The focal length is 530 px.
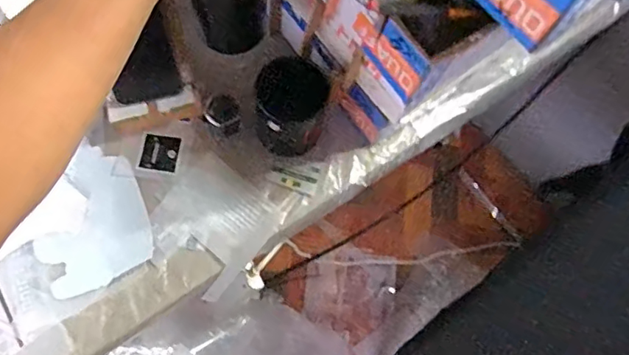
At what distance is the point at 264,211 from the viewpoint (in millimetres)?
630

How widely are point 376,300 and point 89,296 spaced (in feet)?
3.140

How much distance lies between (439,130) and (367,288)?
0.802m

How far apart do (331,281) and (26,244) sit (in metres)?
0.906

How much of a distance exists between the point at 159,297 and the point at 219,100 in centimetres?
24.7

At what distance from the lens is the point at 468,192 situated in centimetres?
147.0

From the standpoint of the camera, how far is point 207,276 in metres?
0.603

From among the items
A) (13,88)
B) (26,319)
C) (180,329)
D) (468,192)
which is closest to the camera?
(13,88)

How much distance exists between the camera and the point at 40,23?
0.303 m

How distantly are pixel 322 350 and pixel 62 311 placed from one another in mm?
540

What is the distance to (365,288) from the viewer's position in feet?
4.661

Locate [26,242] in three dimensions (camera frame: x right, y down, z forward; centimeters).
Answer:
(-33.9, 7.6, 59.4)

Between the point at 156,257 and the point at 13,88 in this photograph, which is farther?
the point at 156,257

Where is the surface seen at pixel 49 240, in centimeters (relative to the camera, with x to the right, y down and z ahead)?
(-31.2, 7.5, 59.9)

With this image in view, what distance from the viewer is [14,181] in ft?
0.966

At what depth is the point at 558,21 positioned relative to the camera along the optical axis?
40.4 centimetres

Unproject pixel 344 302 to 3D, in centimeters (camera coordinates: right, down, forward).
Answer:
(7.8, 33.5, 140.6)

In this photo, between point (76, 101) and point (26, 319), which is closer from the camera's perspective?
point (76, 101)

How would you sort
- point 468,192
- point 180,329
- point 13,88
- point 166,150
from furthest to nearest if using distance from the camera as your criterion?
point 468,192, point 180,329, point 166,150, point 13,88

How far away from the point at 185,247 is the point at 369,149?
25.4 centimetres

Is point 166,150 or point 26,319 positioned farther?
point 166,150

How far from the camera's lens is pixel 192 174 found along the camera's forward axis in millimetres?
640

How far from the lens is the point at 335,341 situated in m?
0.996
